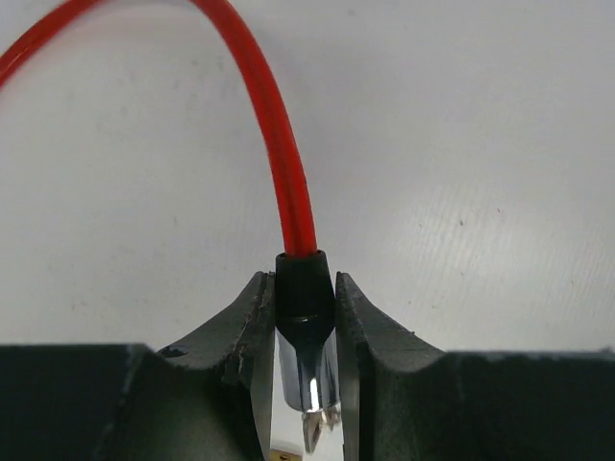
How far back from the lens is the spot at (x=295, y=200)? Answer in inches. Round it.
about 5 in

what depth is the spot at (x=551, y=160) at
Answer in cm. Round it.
about 26 cm

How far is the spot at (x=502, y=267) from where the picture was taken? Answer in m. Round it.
about 0.28 m

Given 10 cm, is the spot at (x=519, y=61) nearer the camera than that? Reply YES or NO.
NO

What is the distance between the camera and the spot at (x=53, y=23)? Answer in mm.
about 294 mm

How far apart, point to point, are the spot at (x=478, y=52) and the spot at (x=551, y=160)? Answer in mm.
about 92 mm

